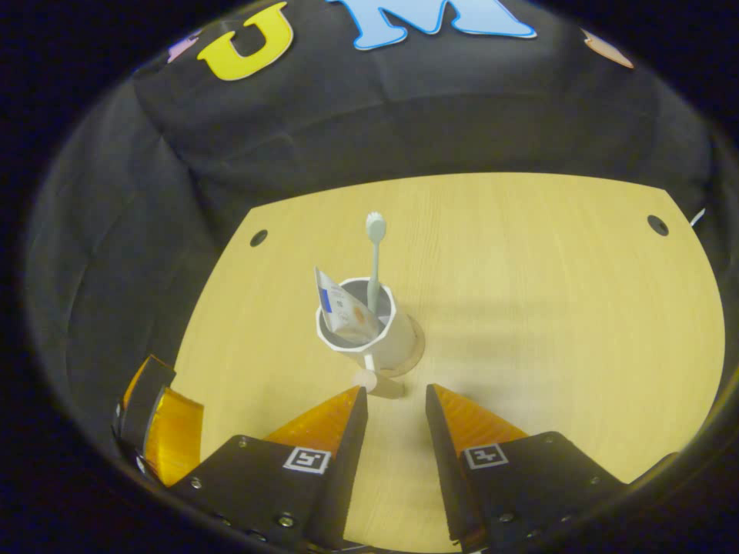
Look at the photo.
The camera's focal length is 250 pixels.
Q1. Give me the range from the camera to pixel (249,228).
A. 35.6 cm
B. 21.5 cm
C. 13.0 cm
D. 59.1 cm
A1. D.

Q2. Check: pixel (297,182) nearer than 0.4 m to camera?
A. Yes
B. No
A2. B.

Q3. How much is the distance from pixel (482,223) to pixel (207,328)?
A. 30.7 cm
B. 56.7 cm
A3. B.

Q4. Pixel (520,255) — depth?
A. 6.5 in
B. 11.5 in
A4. B.

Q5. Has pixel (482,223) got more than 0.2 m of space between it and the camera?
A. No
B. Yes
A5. B.

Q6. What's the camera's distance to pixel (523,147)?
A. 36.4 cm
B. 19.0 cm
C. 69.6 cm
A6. A.

